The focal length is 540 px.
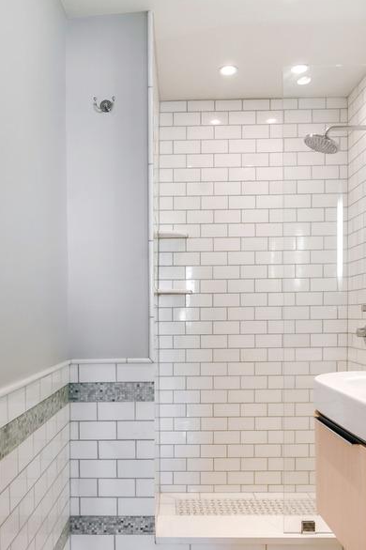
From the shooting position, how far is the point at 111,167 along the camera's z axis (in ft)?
8.30

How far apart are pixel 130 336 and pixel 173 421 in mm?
869

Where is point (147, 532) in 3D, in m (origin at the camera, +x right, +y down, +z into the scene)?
(-0.16, 1.21, 2.38)

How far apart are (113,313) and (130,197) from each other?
539 millimetres

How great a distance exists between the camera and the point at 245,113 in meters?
3.24

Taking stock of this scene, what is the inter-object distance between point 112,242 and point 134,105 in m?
0.63

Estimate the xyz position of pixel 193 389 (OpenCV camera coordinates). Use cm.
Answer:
(6, 68, 312)

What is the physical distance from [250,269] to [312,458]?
3.58ft

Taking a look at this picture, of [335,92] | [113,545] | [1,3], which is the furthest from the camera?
[335,92]

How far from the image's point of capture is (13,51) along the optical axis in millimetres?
1733

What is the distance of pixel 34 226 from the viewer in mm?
1897

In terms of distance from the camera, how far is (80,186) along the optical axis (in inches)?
99.3

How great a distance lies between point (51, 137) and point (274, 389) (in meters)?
1.76

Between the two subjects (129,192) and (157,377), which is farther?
(157,377)

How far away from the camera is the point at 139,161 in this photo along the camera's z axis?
253 cm

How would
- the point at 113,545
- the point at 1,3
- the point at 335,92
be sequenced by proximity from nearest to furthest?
the point at 1,3 < the point at 113,545 < the point at 335,92

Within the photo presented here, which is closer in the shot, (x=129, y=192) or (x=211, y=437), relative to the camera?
(x=129, y=192)

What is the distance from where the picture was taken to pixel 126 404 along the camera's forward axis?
243 cm

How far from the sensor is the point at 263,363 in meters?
3.02

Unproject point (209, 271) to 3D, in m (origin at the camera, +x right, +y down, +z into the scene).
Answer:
(0.15, -0.01, 3.18)

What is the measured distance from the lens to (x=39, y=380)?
1.87m

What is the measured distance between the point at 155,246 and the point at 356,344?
1182 mm

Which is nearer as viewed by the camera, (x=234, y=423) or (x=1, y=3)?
(x=1, y=3)
